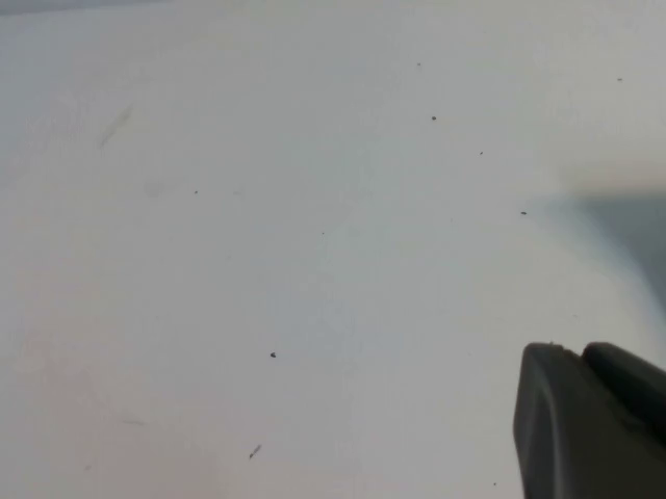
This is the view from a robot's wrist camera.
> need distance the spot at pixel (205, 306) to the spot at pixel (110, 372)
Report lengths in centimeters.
Close to 5.5 centimeters.
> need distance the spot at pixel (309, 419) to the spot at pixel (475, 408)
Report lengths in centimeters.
Close to 6.8 centimeters.
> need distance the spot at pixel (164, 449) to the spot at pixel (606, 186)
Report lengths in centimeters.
Close to 26.7 centimeters.
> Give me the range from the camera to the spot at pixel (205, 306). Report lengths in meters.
The spot at pixel (205, 306) sits about 0.325 meters away.
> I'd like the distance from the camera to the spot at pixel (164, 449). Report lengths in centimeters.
I'd say 26.4 centimeters.
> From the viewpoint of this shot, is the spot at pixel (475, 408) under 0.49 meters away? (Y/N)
Y
